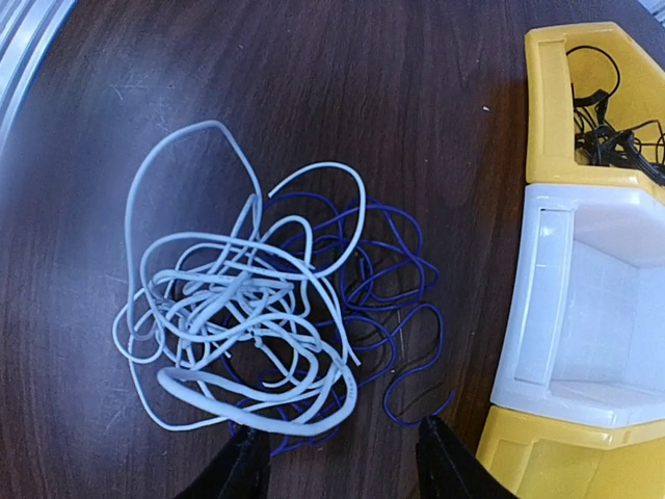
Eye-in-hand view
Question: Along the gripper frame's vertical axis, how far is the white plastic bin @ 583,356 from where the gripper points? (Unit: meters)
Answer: down 0.068 meters

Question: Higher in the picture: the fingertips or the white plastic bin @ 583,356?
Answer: the white plastic bin @ 583,356

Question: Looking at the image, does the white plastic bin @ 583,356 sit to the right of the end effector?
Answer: yes

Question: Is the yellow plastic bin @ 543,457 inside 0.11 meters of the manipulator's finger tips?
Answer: no

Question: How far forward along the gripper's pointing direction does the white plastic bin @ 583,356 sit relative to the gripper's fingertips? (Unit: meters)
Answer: 0.095 meters

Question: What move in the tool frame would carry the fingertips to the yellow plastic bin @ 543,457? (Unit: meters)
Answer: right 0.146 meters, then down 0.128 meters, then forward 0.053 meters

